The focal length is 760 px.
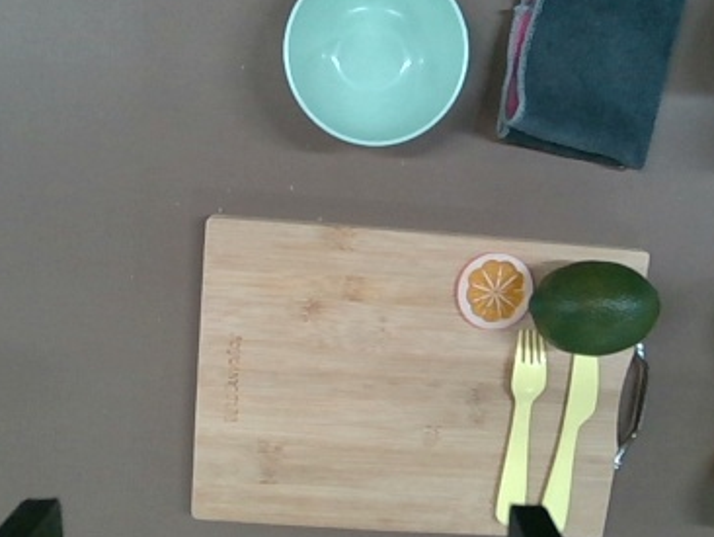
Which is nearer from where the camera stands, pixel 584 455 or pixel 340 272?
pixel 340 272

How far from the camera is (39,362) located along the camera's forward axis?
570mm

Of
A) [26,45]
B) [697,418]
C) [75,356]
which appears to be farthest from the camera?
[697,418]

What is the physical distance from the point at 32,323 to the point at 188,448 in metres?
0.15

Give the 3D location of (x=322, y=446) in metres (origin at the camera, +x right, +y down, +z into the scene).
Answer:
(-0.027, 0.136, 0.585)

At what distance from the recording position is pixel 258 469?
587 mm

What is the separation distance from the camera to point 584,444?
1.953 feet

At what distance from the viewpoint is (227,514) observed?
0.59 m

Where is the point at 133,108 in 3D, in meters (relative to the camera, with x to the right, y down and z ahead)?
(-0.161, -0.115, 0.537)

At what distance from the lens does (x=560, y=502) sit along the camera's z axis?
1.976ft

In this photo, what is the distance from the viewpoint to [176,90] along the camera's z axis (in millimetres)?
536

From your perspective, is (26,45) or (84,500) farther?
(84,500)

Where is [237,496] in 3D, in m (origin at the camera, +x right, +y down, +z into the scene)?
(-0.094, 0.178, 0.591)

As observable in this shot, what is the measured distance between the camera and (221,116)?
54.1cm

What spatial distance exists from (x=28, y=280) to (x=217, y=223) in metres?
0.15

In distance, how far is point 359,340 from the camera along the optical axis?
56.8 centimetres

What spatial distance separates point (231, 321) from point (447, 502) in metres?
0.23

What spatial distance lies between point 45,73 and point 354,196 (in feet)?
0.78

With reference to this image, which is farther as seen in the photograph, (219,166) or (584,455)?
(584,455)

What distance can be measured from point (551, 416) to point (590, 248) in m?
0.13

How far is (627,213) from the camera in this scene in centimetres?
57.2

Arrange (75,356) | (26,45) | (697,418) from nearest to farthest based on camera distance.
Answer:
(26,45), (75,356), (697,418)

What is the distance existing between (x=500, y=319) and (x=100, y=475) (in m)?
0.33
